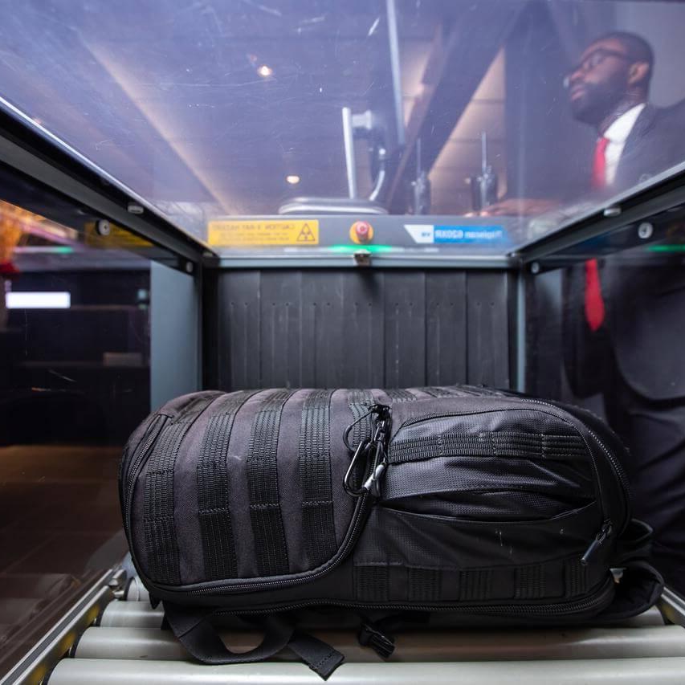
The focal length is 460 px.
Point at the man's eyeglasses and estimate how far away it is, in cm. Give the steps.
Position in the image: (591, 63)
Opposite edges: (563, 77), (623, 52)
Size in pixels = √((623 − 563)² + (77 − 52)²) = 65 px
Physical size ≈ 12.9 cm
Distance = focal length × physical size ÷ size in pixels = 460 × 12.9 ÷ 65 = 91.3 cm
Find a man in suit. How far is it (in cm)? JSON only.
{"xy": [660, 303], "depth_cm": 144.0}
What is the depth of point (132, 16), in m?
0.797
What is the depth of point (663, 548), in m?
1.401
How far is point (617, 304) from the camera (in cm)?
157.2
